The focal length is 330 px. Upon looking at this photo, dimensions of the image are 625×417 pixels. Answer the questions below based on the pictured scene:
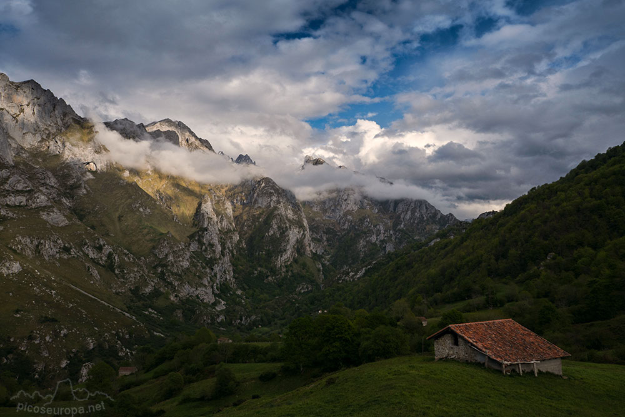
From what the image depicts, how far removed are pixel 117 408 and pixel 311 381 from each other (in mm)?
37325

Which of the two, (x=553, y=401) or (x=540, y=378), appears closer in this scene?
(x=553, y=401)

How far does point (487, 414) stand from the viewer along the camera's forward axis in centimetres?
2602

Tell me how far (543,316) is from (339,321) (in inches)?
1970

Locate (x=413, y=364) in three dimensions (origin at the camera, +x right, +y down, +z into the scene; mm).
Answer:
(12505, 19281, 41344)

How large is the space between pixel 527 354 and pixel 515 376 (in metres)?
4.39

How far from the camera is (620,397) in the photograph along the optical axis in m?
33.9

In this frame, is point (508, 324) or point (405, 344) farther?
point (405, 344)

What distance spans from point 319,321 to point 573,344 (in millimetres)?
51051

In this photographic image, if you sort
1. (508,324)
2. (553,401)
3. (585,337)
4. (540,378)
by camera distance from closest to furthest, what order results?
1. (553,401)
2. (540,378)
3. (508,324)
4. (585,337)

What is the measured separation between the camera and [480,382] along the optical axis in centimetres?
3241

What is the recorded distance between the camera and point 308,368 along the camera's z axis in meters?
71.2

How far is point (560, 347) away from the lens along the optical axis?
211ft

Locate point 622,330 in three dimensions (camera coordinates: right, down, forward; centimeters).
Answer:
(6241, 2456, 6725)

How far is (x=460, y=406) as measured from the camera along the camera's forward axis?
2728 cm

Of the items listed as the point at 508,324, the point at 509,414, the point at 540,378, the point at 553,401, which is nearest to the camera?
the point at 509,414

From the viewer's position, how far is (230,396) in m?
67.8

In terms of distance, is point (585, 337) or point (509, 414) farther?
point (585, 337)

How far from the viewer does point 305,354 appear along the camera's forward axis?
7112cm

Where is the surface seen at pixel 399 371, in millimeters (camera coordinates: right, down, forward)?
(9544, 17857, 36531)

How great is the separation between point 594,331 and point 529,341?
143 feet

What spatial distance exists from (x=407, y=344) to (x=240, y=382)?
37.4 meters

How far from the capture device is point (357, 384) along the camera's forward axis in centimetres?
3722
